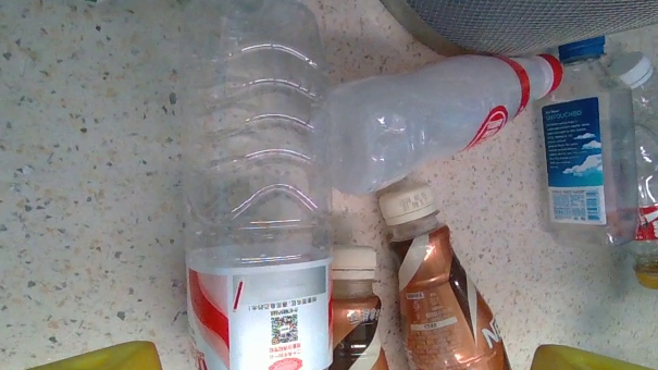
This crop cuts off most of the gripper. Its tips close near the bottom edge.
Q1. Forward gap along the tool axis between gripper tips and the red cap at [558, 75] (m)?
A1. 0.247 metres

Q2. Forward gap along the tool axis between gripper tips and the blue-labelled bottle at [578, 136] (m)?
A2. 0.230 metres

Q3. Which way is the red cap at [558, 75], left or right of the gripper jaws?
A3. right

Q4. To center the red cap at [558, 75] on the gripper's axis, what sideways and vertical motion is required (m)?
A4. 0.152 metres to the right, then 0.023 metres up

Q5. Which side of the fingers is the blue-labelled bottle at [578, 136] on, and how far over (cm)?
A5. 16.7 centimetres to the right

